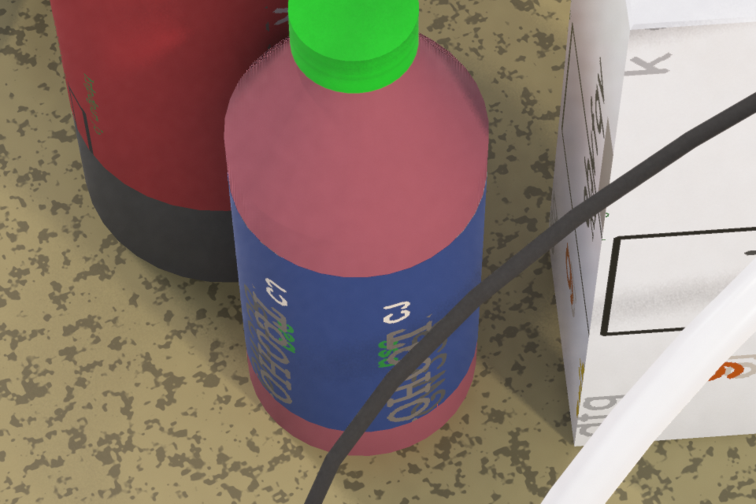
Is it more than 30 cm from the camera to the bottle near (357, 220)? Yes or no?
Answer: yes
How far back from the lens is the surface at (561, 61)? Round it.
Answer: Roughly 79 cm.
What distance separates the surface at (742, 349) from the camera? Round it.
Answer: Roughly 68 cm.
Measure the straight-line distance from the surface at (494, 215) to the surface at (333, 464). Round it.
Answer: 23 cm or so.
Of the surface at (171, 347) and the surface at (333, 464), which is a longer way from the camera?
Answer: The farther one is the surface at (171, 347).
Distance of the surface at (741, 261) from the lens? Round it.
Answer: Looks like 64 cm.
